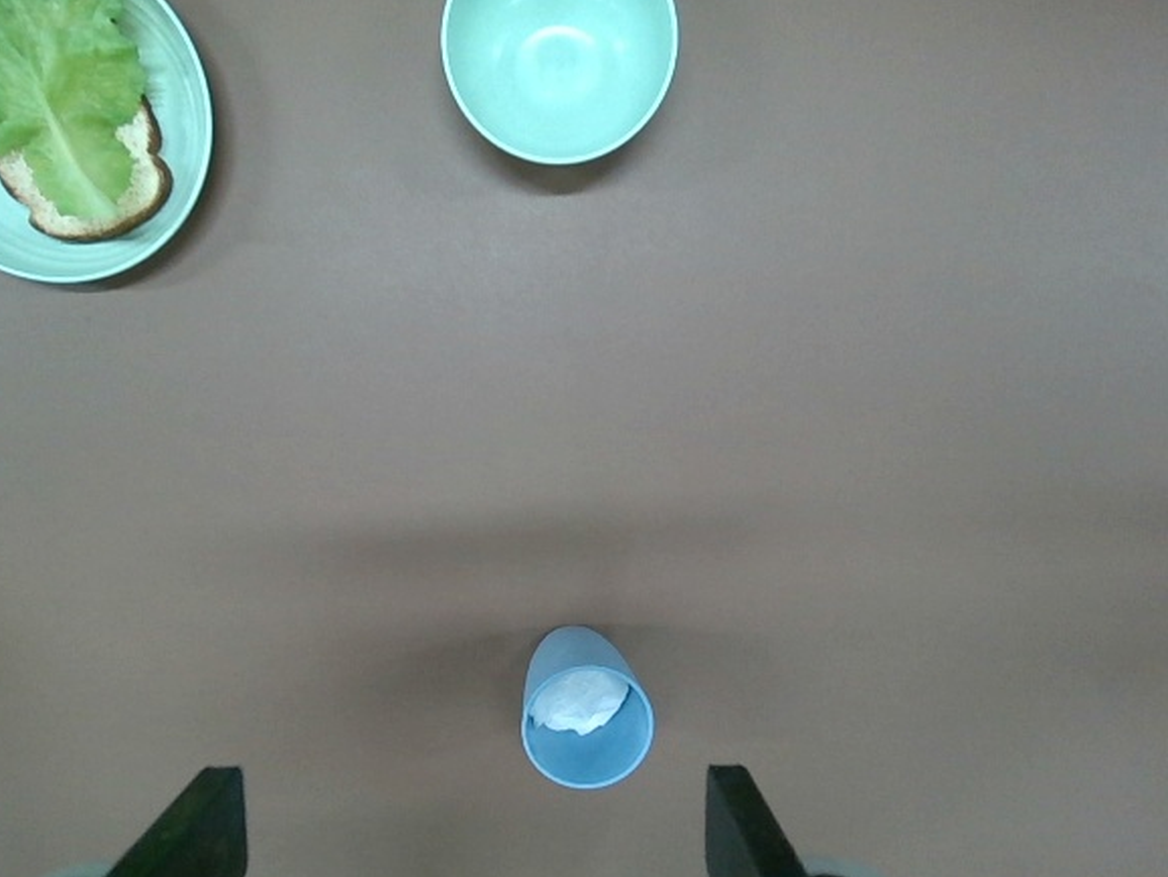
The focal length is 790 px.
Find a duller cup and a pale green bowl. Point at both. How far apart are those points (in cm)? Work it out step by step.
Duller cup: at (589, 706), depth: about 52.8 cm
Pale green bowl: at (558, 71), depth: about 49.4 cm
Difference across the image: about 41.2 cm
Depth difference = 52.8 - 49.4 = 3.4 cm
Total distance = sqrt(difference across the image^2 + depth difference^2) = sqrt(41.2^2 + 3.4^2) = 41.3 cm
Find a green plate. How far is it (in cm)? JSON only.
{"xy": [178, 188], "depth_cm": 49.7}
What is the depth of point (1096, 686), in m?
0.58
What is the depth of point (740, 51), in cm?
49.9
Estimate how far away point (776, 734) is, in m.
0.58
